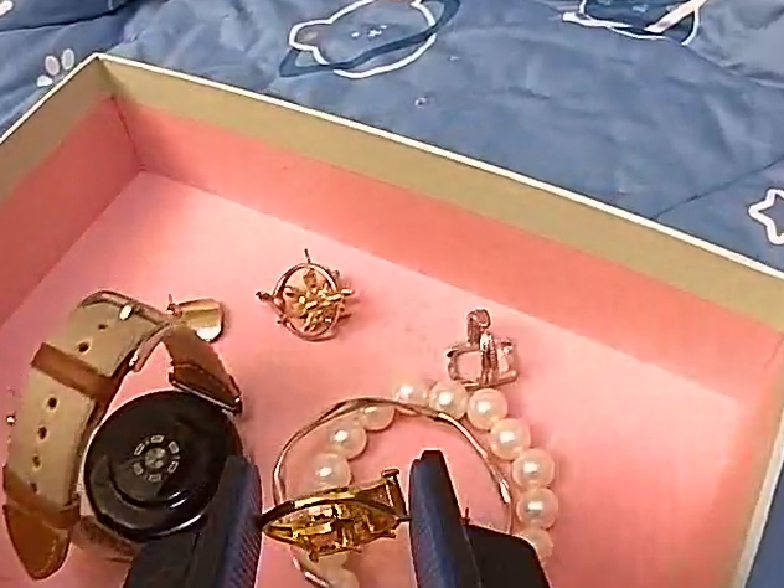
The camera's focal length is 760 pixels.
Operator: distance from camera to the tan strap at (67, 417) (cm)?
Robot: The depth of the tan strap at (67, 417) is 13 centimetres.
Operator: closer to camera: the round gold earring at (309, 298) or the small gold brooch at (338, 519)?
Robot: Between the round gold earring at (309, 298) and the small gold brooch at (338, 519), the one that comes first in depth is the small gold brooch.
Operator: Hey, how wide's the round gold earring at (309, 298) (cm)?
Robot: The physical width of the round gold earring at (309, 298) comes out to 2 centimetres.
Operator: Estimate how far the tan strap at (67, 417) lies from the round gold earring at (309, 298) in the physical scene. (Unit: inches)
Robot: Measured in 3D, the distance from the round gold earring at (309, 298) to the tan strap at (67, 417) is 3 inches.
